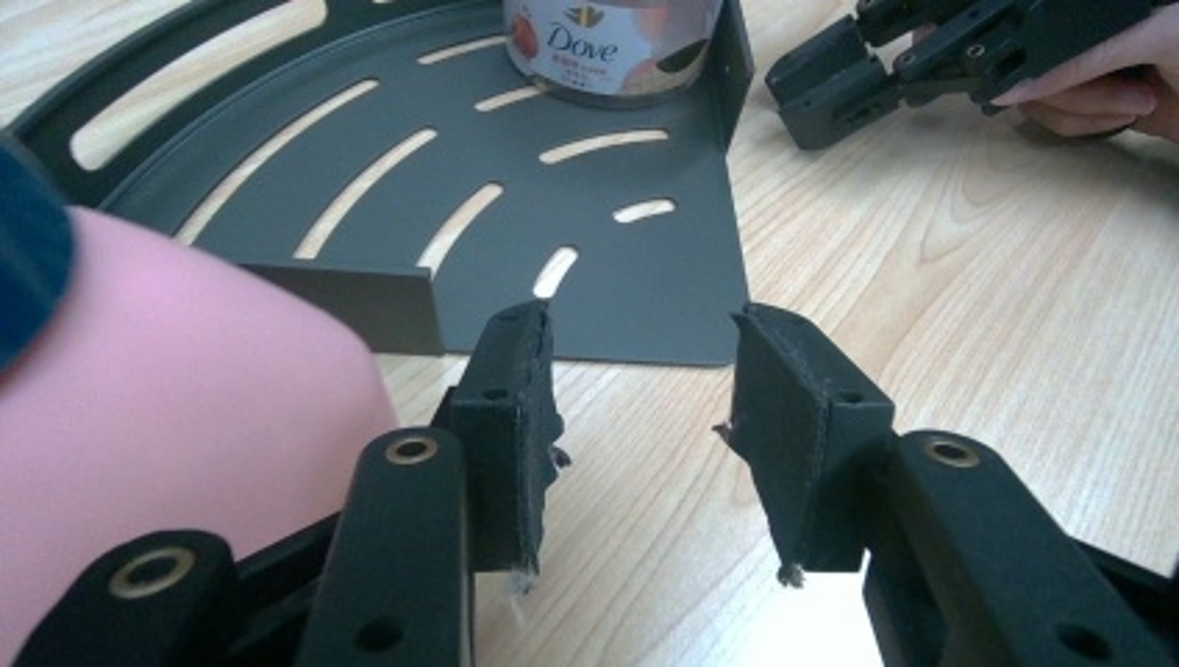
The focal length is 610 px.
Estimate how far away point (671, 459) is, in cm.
17.4
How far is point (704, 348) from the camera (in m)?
0.195
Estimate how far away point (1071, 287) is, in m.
0.229
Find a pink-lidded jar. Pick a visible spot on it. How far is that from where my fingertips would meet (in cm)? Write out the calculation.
Where the fingertips would meet: pixel (640, 374), depth: about 11.4 cm
Pink-lidded jar: pixel (607, 51), depth: about 23.3 cm
Forward = object depth - fingertip depth = 23.3 - 11.4 = 11.9 cm
Right of the fingertips: about -0.3 cm
Down from the fingertips: about -11.7 cm
Total distance = sqrt(forward^2 + right^2 + down^2) = sqrt(11.9^2 + (-0.3)^2 + (-11.7)^2) = 16.7 cm
